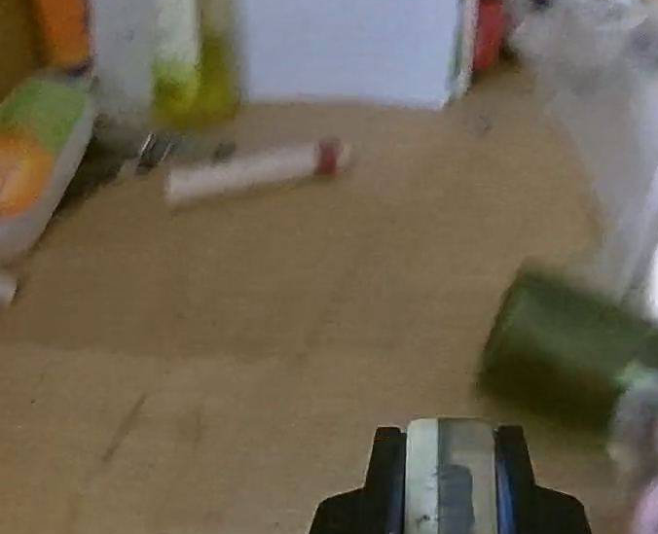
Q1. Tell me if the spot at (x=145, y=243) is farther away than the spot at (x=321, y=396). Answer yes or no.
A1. yes

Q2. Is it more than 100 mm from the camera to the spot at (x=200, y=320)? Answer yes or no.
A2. yes

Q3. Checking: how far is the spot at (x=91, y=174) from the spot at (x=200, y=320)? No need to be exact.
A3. about 128 mm

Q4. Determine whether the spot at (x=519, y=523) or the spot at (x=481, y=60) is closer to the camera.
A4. the spot at (x=519, y=523)

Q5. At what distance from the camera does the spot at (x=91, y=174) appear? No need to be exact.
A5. about 283 mm

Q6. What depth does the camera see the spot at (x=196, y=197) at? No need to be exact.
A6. about 262 mm

